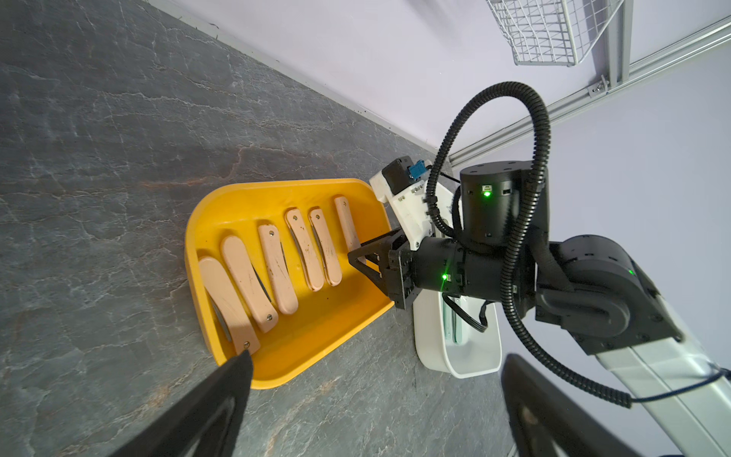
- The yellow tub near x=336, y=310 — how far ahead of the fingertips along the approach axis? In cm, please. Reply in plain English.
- For the fingertips to be even with the yellow tub near x=336, y=310, the arm must advance 18.8cm.
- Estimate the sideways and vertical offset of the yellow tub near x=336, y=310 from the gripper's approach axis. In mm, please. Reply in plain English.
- Aligning the claw with the yellow tub near x=336, y=310 in the gripper's own frame takes 41mm to the left and 154mm down.
